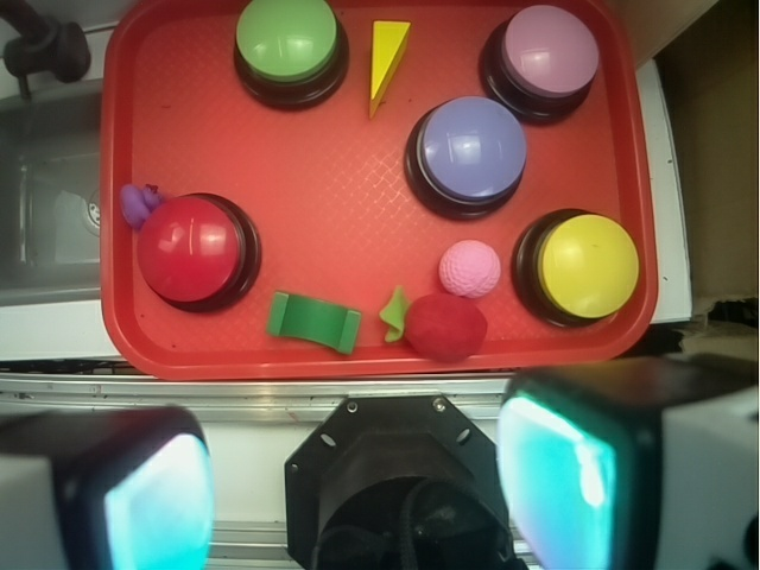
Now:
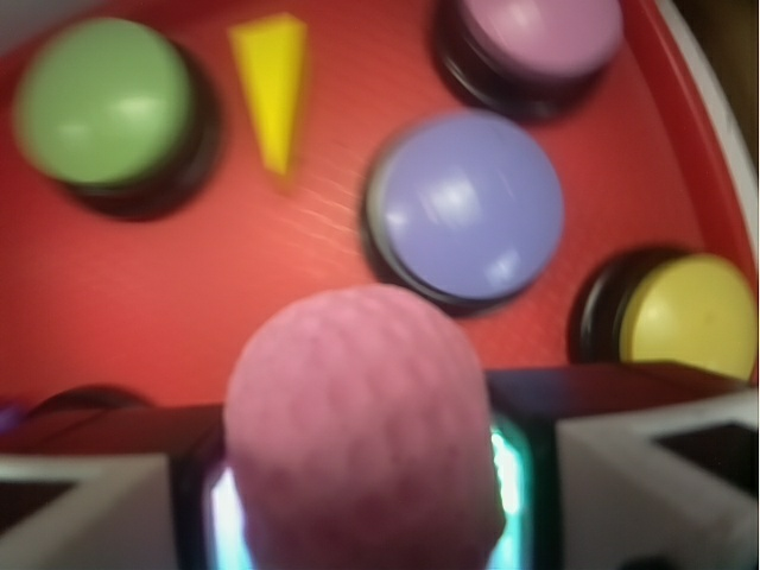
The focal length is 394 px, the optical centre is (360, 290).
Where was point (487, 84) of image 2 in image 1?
[505, 89]
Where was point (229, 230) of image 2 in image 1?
[331, 130]
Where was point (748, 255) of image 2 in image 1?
[646, 239]
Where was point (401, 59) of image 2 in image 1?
[460, 63]
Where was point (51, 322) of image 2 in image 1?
[205, 152]
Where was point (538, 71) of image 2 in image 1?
[534, 88]
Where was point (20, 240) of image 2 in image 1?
[199, 98]
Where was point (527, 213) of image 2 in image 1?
[504, 159]
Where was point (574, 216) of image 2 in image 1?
[537, 183]
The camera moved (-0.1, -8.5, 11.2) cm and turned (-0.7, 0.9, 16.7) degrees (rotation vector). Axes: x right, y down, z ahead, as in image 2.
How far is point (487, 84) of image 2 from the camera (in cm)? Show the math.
Same point in image 1: (505, 89)
Lens distortion: small
Corrected for the turn = (505, 89) rotated by (0.7, -0.9, -16.7) degrees = (435, 51)
Parallax in x = 435 − 487 = -52 px
Pixels from centre = 435 − 360 = 75 px
Depth = (focal length × move right − pixels from centre × move ahead) ÷ parallax = (394 × (-0.1) − 75 × 11.2) ÷ (-52) = (-39.4 − 840) ÷ (-52) = -879.4 ÷ (-52) = 16.9 cm
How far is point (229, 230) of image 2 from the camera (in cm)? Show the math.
Same point in image 1: (331, 130)
Lens distortion: small
Corrected for the turn = (331, 130) rotated by (0.7, -0.9, -16.7) degrees = (279, 140)
Parallax in y = 140 − 230 = -90 px
Pixels from centre = 140 − 290 = -150 px
Depth = (focal length × move down − pixels from centre × move ahead) ÷ parallax = (394 × (-8.5) − (-150) × 11.2) ÷ (-90) = (-3349 − (-1680)) ÷ (-90) = -1669 ÷ (-90) = 18.5 cm
